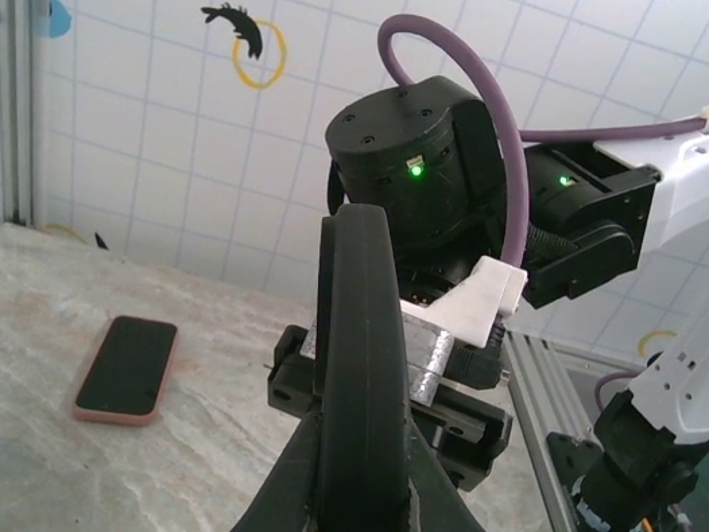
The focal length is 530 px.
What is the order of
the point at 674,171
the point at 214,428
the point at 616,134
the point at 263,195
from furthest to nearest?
the point at 263,195
the point at 214,428
the point at 616,134
the point at 674,171

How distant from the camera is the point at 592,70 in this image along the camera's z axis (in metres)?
0.653

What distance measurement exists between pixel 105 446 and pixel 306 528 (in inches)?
18.38

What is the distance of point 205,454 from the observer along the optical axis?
484 mm

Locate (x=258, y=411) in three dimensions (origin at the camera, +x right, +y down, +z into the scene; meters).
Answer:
(-0.100, 0.150, 0.547)

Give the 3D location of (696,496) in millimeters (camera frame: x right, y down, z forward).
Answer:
(402, 271, 624)

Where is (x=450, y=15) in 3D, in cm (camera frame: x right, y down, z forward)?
(11.5, -30.1, 62.7)

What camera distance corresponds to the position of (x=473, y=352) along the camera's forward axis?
6.16 inches

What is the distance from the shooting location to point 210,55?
655mm

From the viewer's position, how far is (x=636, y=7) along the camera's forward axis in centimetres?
61.9

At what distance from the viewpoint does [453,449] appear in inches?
8.68

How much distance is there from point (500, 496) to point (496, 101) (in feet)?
1.519

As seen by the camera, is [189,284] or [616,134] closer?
[616,134]

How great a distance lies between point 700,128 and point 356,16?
44.0cm

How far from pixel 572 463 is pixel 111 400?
0.495 metres

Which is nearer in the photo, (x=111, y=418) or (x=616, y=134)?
(x=616, y=134)

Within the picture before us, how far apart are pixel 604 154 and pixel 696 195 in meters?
0.055

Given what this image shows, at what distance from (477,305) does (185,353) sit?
19.24 inches

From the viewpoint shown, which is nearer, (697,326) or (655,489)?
(697,326)

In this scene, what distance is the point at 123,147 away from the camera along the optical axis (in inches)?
28.09

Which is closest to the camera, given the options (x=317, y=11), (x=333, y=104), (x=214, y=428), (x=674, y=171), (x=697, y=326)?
(x=674, y=171)

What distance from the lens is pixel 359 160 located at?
0.218m

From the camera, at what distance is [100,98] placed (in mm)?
683
